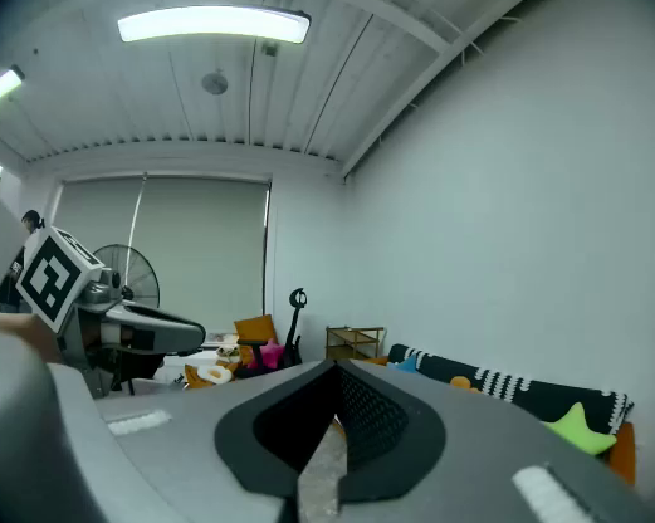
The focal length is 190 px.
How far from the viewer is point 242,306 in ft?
6.820

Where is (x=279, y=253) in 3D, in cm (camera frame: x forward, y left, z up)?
(209.7, 53.3, 9.2)

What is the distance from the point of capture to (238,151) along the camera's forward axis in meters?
2.047

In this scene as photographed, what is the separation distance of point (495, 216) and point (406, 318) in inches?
37.89

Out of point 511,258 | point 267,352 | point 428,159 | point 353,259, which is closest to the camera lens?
point 511,258

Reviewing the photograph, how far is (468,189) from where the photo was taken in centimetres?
93.6

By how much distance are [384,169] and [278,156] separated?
4.289 ft

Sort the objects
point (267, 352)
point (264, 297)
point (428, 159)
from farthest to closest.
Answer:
point (264, 297) → point (267, 352) → point (428, 159)

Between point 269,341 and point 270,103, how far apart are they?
2.266 metres

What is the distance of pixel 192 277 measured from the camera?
1955 millimetres

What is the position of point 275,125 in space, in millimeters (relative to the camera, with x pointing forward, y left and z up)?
(1813, 578, 1483)

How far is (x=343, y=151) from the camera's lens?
89.34 inches

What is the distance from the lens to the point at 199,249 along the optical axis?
201.5 centimetres

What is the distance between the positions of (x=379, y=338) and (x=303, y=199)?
1.798 m

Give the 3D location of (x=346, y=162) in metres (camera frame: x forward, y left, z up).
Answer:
(2.284, -0.227, 1.267)

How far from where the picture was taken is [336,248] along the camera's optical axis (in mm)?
2309

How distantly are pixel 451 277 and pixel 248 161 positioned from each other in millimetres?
2441

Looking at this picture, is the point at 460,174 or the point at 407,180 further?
the point at 407,180

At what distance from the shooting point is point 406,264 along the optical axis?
56.74 inches

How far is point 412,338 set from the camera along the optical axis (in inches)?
51.13

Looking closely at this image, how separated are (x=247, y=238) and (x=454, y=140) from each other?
2225 millimetres

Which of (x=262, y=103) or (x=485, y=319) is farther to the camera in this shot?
(x=262, y=103)

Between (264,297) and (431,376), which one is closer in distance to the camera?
(431,376)
